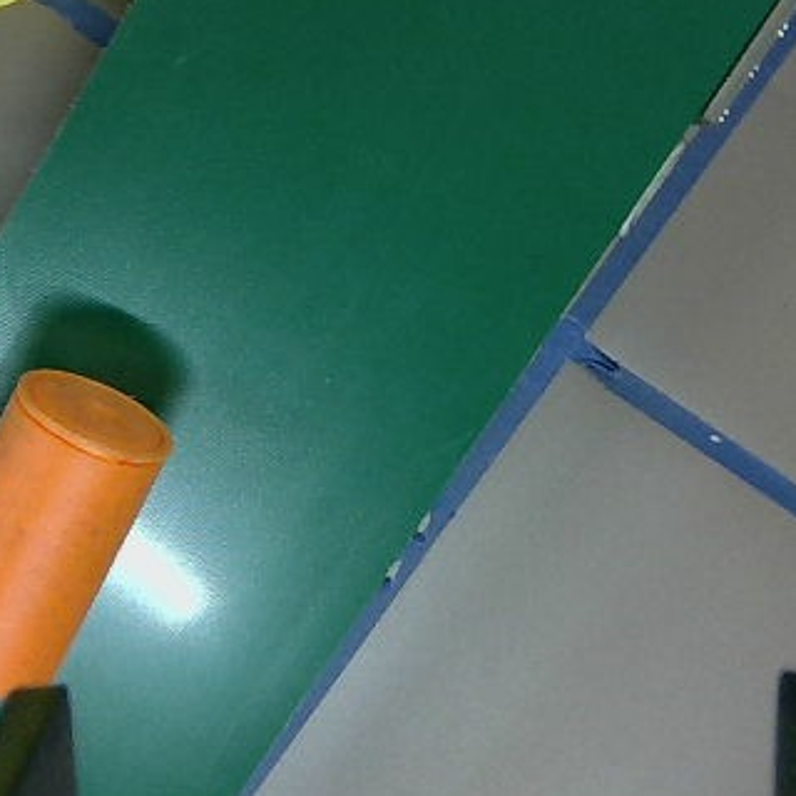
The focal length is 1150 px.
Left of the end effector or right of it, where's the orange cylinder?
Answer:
Left.
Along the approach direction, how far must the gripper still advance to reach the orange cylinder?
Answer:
Roughly 14.7 cm.
